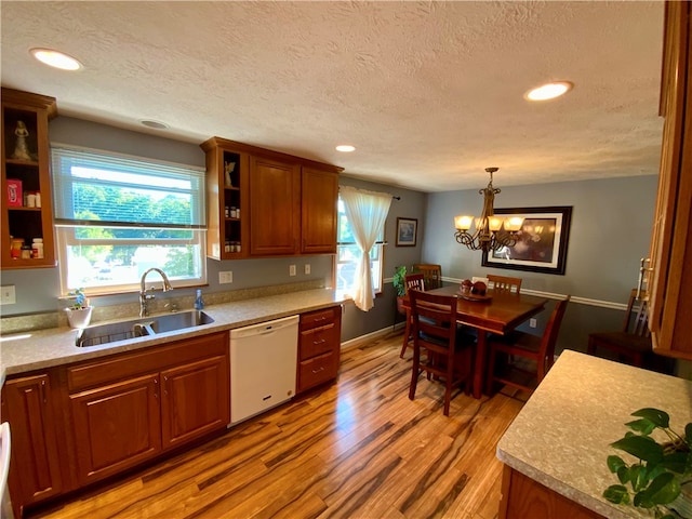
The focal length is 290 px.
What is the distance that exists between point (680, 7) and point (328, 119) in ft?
4.65

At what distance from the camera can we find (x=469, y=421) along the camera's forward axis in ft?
7.97

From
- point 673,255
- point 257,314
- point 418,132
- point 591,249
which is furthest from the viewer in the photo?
point 591,249

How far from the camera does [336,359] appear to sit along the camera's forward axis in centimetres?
288

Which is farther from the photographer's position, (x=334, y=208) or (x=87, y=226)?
(x=334, y=208)

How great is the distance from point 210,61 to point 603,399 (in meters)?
2.13

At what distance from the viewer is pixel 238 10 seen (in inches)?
34.2

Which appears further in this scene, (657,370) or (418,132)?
(657,370)

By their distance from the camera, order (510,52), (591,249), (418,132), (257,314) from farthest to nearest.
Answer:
(591,249), (257,314), (418,132), (510,52)

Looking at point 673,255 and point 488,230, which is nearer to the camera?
point 673,255

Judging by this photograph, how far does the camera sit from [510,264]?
3.95 meters

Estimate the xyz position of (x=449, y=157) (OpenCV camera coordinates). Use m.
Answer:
(0.89, -0.88, 2.47)

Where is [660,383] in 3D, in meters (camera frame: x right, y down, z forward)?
(1.47, 0.58, 1.33)

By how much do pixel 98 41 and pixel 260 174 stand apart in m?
1.41

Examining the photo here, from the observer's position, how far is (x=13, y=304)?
5.73 feet

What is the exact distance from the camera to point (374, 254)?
13.3ft

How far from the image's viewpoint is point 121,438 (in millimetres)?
1715

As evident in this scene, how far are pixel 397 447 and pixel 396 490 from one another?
1.20ft

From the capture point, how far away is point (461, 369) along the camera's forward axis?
9.68 feet

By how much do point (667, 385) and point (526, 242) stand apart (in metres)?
2.77

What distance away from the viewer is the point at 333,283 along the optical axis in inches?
139

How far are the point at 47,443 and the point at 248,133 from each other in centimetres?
213

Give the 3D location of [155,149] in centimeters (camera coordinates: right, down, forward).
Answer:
(-145, -83, 218)
